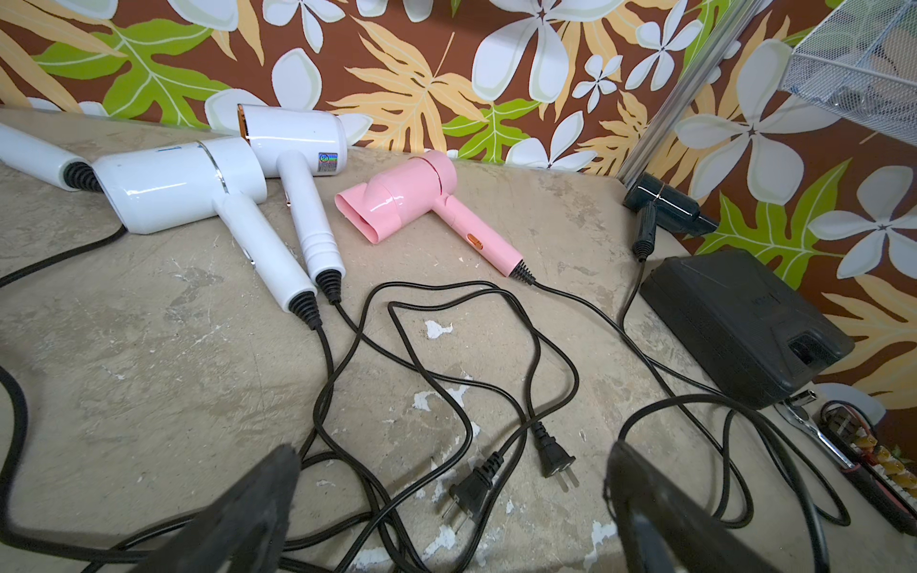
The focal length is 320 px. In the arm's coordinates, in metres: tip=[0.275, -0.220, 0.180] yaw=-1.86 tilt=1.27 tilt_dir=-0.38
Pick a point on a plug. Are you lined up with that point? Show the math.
Plug: pixel (555, 458)
Going straight down, the gripper lands at: (382, 548)
Error right in the picture ~ 0.135 m
Error up in the picture ~ 0.061 m
Picture right, in the arm's axes = (cos(yaw), sin(yaw)) = (cos(-1.86), sin(-1.86)) = (-0.285, -0.958)
Picture up, in the arm's axes = (-sin(yaw), cos(yaw)) = (0.958, -0.285)
Move = error right * picture right + error up * picture up = 0.135 * (-0.285, -0.958) + 0.061 * (0.958, -0.285) = (0.020, -0.147) m
Goal = tip + move = (0.275, -0.220) + (0.020, -0.147) = (0.295, -0.367) m
Distance to move = sqrt(0.020**2 + (-0.147)**2) = 0.148 m
Lined up (within 0.02 m)? 0.148 >= 0.02, so no
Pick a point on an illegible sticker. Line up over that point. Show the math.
Illegible sticker: pixel (326, 158)
Going straight down, the gripper lands at: (382, 548)
Error right in the picture ~ -0.131 m
Error up in the picture ~ 0.354 m
Picture right, in the arm's axes = (cos(yaw), sin(yaw)) = (cos(-1.86), sin(-1.86)) = (-0.285, -0.958)
Picture up, in the arm's axes = (-sin(yaw), cos(yaw)) = (0.958, -0.285)
Move = error right * picture right + error up * picture up = -0.131 * (-0.285, -0.958) + 0.354 * (0.958, -0.285) = (0.376, 0.025) m
Goal = tip + move = (0.275, -0.220) + (0.376, 0.025) = (0.651, -0.195) m
Distance to move = sqrt(0.376**2 + 0.025**2) = 0.377 m
Already lined up (within 0.02 m)? 0.377 >= 0.02, so no
